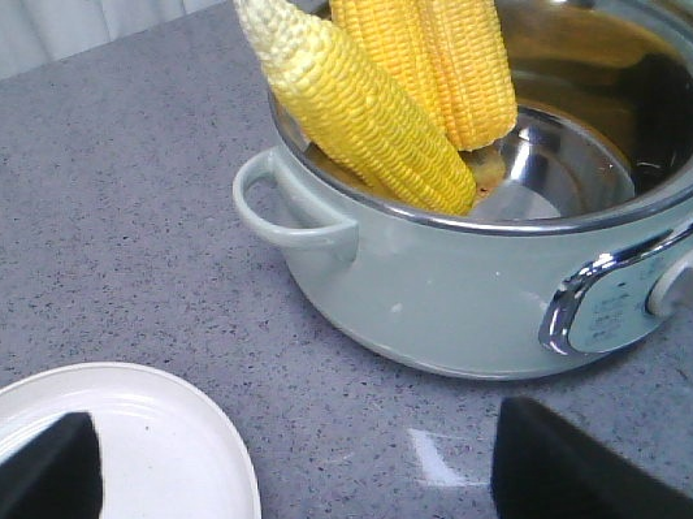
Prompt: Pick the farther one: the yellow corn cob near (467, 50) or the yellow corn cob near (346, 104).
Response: I think the yellow corn cob near (467, 50).

